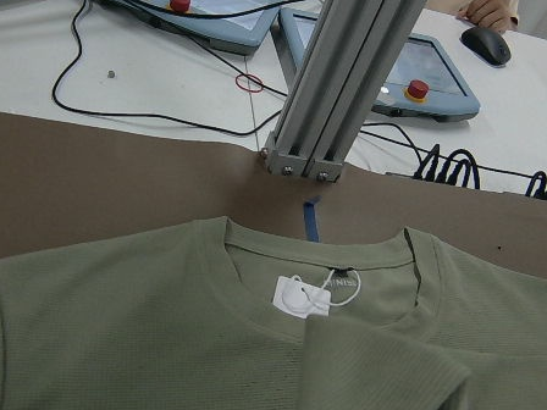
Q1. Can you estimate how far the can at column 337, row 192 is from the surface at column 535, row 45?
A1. This photo doesn't show any can.

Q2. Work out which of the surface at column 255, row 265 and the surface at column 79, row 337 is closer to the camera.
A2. the surface at column 79, row 337

